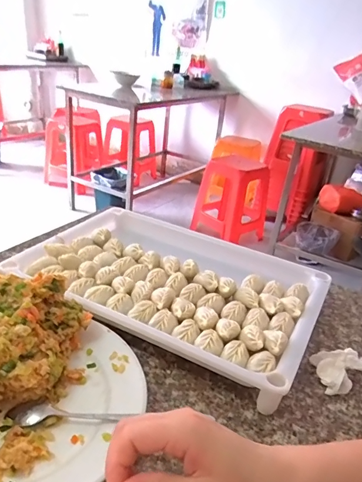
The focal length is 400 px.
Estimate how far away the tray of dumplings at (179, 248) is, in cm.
54.1
